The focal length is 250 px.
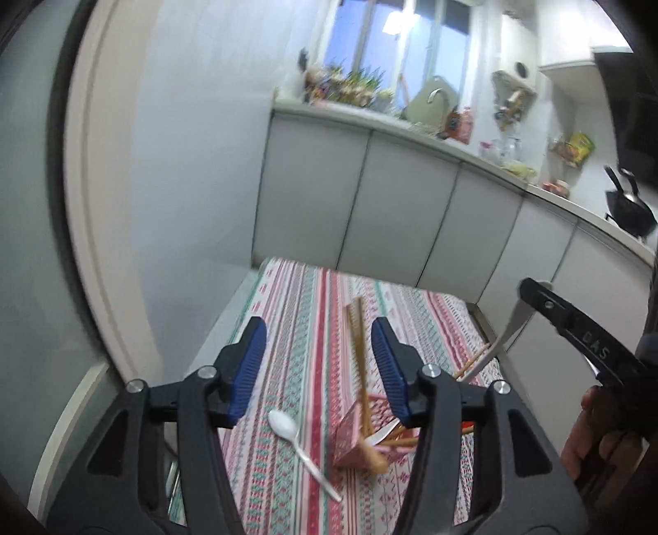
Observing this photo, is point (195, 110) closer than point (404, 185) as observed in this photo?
Yes

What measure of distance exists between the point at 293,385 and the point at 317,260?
0.793 metres

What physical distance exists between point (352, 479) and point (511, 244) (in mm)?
1175

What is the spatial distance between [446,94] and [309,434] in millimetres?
1594

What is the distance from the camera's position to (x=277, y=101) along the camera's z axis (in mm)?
778

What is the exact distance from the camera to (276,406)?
0.314m

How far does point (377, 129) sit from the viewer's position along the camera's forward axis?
84.9 centimetres

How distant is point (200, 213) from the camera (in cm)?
52.0

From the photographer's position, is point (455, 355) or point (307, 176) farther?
point (307, 176)

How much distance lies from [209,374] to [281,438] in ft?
0.903

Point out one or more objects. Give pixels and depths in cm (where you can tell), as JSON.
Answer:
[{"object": "striped tablecloth", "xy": [288, 329], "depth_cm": 46.7}, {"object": "pink utensil holder", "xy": [353, 440]}, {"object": "white plastic spoon", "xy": [292, 437], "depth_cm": 27.5}]

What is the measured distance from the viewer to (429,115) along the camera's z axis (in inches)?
44.28

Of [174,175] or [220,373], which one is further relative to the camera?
[174,175]

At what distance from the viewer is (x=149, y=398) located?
2.50 inches

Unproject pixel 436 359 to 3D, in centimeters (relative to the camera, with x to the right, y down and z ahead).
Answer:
(24.8, 20.0, 46.7)

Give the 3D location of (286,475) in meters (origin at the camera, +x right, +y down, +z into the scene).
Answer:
(-0.039, 0.254, 0.224)

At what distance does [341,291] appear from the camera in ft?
2.058

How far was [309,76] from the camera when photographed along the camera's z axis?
3.424 ft
